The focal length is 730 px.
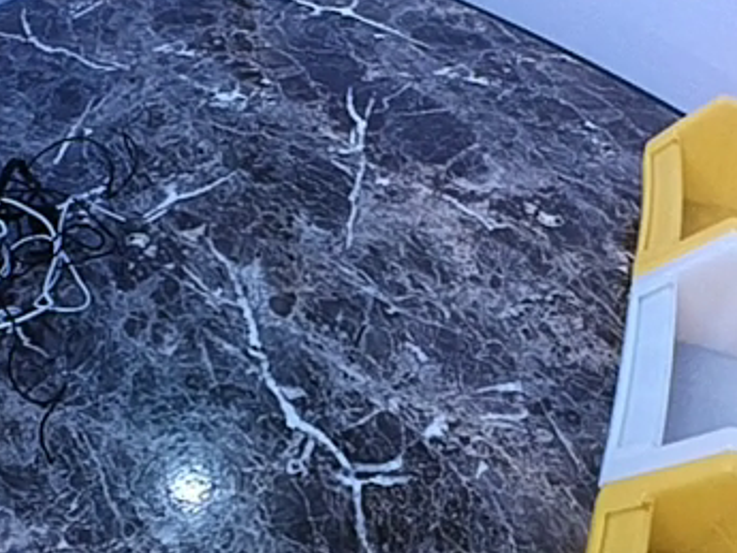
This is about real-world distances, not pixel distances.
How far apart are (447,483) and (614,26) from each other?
1.363ft

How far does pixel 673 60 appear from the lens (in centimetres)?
53.5

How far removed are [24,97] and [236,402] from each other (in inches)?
15.18

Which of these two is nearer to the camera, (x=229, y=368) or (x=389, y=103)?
(x=229, y=368)

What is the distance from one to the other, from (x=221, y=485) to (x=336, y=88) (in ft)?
1.087

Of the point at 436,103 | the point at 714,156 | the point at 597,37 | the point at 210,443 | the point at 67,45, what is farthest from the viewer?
the point at 67,45

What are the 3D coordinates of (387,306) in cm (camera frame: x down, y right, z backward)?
(1.6, 1.1, -40.3)

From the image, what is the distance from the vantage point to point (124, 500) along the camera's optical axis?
1.065 ft

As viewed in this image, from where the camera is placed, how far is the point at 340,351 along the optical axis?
384 millimetres

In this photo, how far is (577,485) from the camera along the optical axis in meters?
0.327

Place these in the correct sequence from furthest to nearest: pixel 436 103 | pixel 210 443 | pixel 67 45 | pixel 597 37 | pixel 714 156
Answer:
pixel 67 45
pixel 597 37
pixel 436 103
pixel 714 156
pixel 210 443

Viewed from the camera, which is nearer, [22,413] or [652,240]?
[22,413]

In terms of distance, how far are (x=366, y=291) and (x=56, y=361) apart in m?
0.179

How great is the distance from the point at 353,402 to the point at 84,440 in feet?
0.457

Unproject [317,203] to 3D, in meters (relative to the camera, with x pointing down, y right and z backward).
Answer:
(-0.046, -0.032, -0.461)

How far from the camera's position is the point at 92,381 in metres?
0.373

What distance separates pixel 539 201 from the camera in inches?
18.01

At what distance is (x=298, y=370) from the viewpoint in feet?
1.235

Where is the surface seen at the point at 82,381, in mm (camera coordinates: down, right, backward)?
(57, -155, -373)

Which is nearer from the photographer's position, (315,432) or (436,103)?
(315,432)

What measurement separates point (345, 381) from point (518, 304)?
0.107 metres

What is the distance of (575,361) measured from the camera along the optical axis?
0.375m

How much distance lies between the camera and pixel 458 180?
0.473 metres
